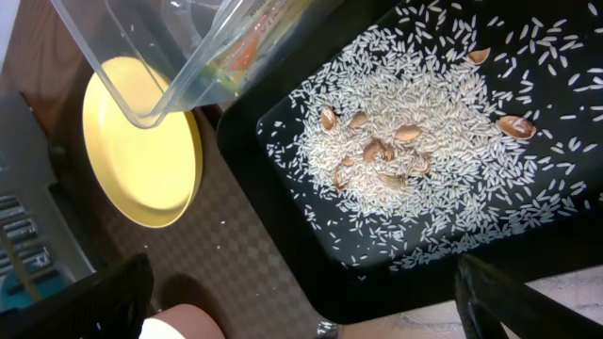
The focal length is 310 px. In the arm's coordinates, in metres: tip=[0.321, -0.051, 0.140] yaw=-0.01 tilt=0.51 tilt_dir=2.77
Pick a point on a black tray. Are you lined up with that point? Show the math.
Black tray: at (556, 249)
Spot straight below the gripper: (393, 171)
Gap right in the picture ≈ 0.097 m
Gap up in the picture ≈ -0.031 m
Picture right, in the arm's axes = (cos(yaw), sin(yaw)) = (cos(-0.01), sin(-0.01)) = (1.000, -0.010)
Picture up, in the arm's axes = (-sin(yaw), cos(yaw)) = (0.010, 1.000)
Move = gap right · picture right + gap up · picture up = 0.097 · (1.000, -0.010) + (-0.031) · (0.010, 1.000) = (0.097, -0.032) m
Target = tip + move = (0.321, -0.051) + (0.097, -0.032) = (0.418, -0.083) m
Length of the move = √(0.097² + (-0.032)²) = 0.102 m
Lined up (within 0.02 m)? 0.102 ≥ 0.02, so no
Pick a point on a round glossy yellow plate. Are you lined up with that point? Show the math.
Round glossy yellow plate: at (147, 160)
Spot straight below the gripper: (393, 171)
Gap right in the picture ≈ -0.275 m
Gap up in the picture ≈ -0.024 m (measured parallel to the ground, though from here the point appears above the landing spot)
Picture right, in the arm's axes = (cos(yaw), sin(yaw)) = (cos(-0.01), sin(-0.01)) = (1.000, -0.010)
Picture up, in the arm's axes = (-sin(yaw), cos(yaw)) = (0.010, 1.000)
Move = gap right · picture right + gap up · picture up = -0.275 · (1.000, -0.010) + (-0.024) · (0.010, 1.000) = (-0.275, -0.021) m
Target = tip + move = (0.321, -0.051) + (-0.275, -0.021) = (0.046, -0.072) m
Length of the move = √((-0.275)² + (-0.021)²) = 0.276 m
Lined up (within 0.02 m)? 0.276 ≥ 0.02, so no
